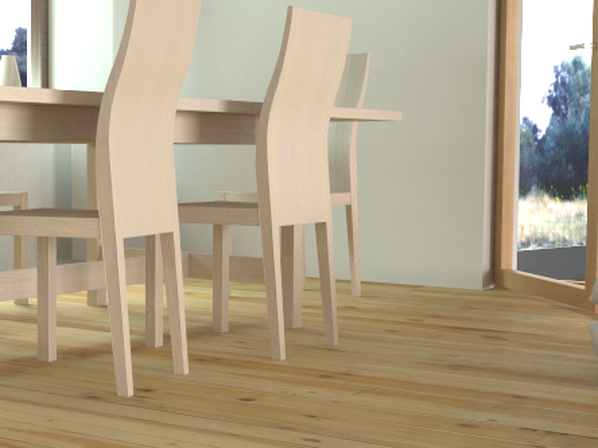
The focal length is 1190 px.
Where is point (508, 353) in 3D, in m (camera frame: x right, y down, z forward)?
(0.63, 0.39, 3.65)

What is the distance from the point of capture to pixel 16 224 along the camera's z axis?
2.98m

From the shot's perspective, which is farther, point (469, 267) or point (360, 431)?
point (469, 267)

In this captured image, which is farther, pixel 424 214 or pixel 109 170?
pixel 424 214

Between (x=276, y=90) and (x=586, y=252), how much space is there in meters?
1.70

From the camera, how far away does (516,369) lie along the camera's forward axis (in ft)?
11.1

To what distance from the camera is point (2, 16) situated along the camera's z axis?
6.32 meters

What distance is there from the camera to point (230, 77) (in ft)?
19.6

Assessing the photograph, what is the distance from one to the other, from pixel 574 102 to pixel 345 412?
2329 millimetres

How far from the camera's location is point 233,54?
5954 mm

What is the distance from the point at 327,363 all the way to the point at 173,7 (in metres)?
1.10

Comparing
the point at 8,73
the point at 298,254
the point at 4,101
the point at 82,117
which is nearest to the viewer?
the point at 4,101

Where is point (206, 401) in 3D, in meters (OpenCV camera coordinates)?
(-0.22, 0.43, 2.87)

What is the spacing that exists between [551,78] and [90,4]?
2326 mm

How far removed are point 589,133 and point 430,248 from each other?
110 centimetres

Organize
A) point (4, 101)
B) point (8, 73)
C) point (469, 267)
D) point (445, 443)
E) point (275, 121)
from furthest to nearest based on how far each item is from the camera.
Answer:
point (8, 73) > point (469, 267) > point (275, 121) > point (4, 101) > point (445, 443)

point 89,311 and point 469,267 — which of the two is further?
point 469,267

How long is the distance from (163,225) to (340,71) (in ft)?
2.86

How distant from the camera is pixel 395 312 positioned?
14.9 ft

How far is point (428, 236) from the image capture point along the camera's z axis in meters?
5.45

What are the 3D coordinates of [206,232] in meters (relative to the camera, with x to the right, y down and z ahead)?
(-0.47, 0.04, 6.09)

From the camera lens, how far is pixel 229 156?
5.99 meters

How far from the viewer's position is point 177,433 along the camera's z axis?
100.0 inches
